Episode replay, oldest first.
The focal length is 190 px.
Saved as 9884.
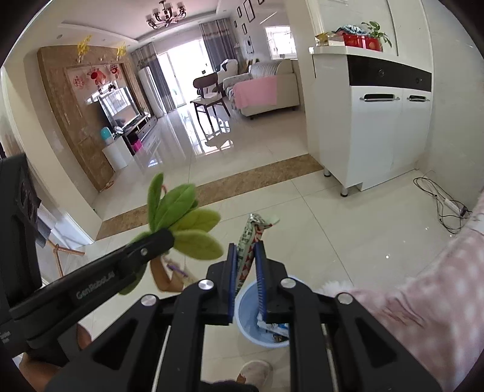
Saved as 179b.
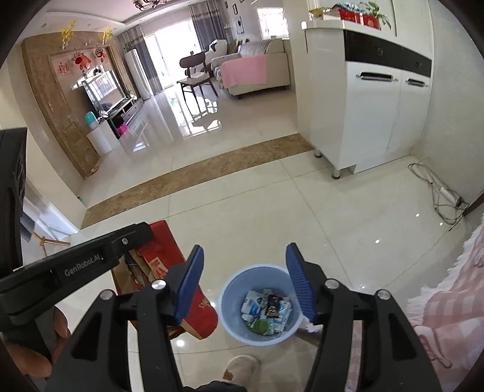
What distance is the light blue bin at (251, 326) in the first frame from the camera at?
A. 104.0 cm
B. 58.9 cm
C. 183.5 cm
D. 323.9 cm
B. 58.9 cm

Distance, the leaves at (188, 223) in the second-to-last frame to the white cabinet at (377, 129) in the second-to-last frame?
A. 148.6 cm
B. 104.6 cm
B. 104.6 cm

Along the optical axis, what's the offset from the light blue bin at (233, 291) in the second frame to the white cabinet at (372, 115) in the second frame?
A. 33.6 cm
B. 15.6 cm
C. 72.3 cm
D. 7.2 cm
B. 15.6 cm

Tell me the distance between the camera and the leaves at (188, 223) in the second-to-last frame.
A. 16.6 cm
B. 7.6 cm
A. 16.6 cm

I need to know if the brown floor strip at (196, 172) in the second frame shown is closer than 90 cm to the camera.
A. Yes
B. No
B. No

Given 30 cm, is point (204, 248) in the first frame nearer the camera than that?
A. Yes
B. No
A. Yes

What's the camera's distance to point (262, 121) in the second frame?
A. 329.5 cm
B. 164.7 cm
B. 164.7 cm

